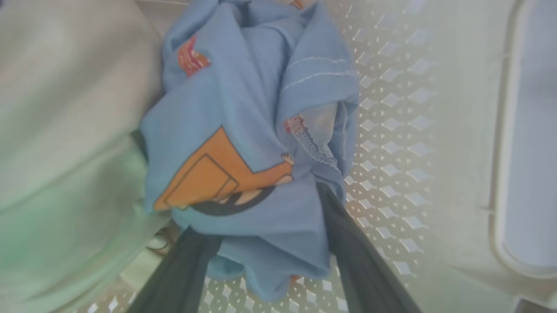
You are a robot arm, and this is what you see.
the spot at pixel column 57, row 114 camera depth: 6.8 cm.
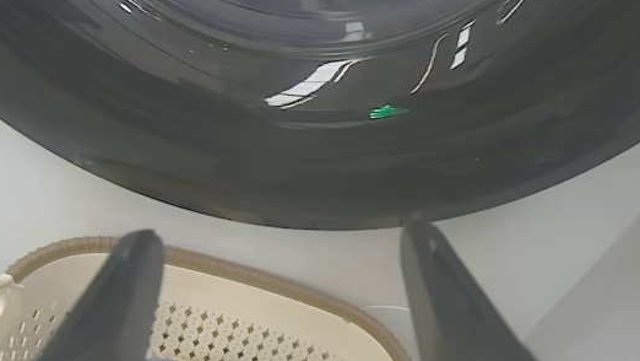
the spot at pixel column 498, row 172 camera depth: 33.0 cm.
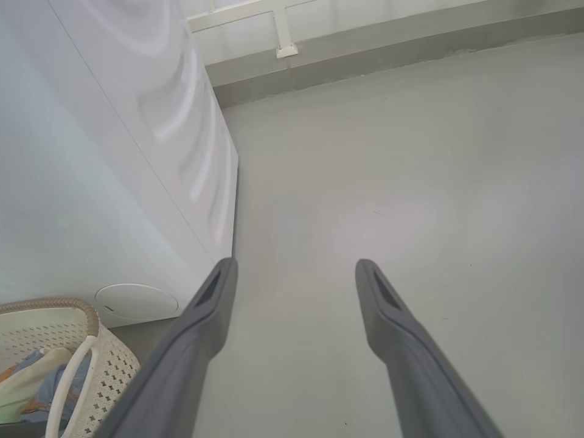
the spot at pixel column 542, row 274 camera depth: 43.2 cm.
